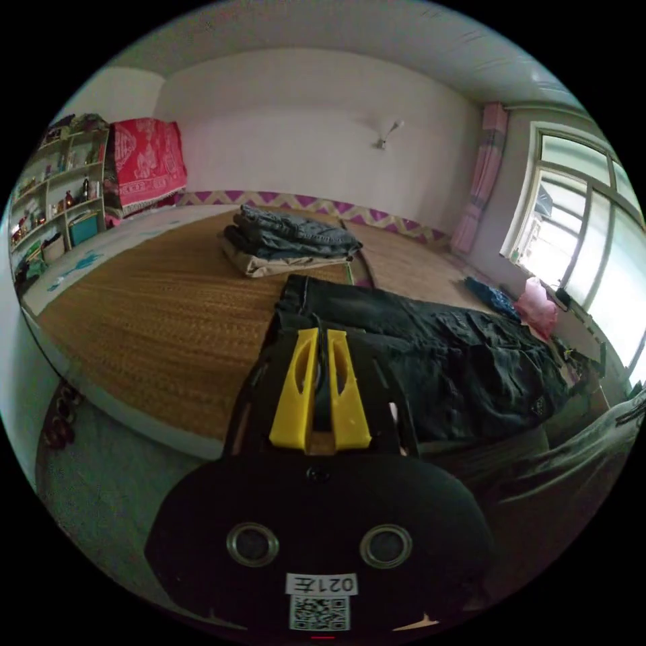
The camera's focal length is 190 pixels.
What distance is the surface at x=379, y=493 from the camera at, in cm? 4.1 cm
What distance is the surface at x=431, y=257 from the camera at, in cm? 154.0 cm
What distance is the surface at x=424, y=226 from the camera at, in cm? 222.6 cm
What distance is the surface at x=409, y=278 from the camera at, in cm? 89.1 cm
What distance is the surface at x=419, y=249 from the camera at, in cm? 168.8 cm
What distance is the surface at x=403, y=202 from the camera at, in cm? 204.8 cm
